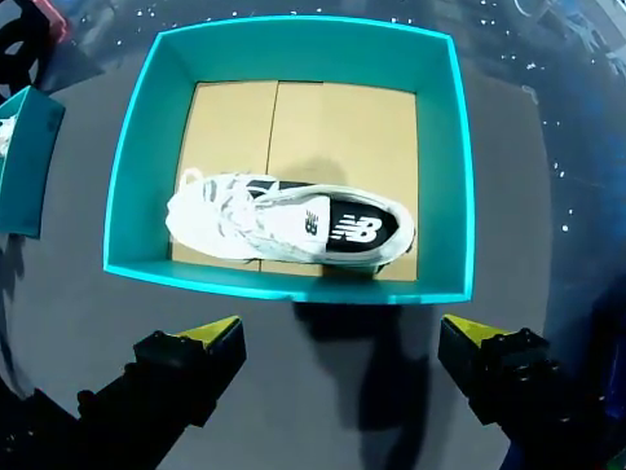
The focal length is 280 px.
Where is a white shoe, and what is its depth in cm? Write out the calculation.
Location: (290, 222)
Endpoints: (287, 261), (294, 184)
Size in pixels = sqrt((294 - 287)^2 + (261 - 184)^2) = 77 px
Actual size ≈ 7.8 cm
Distance from the camera = focal length * actual size / size in pixels = 280 * 7.8 / 77 = 28.4 cm
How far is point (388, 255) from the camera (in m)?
0.257
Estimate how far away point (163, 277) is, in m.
0.209
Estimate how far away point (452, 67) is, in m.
0.255
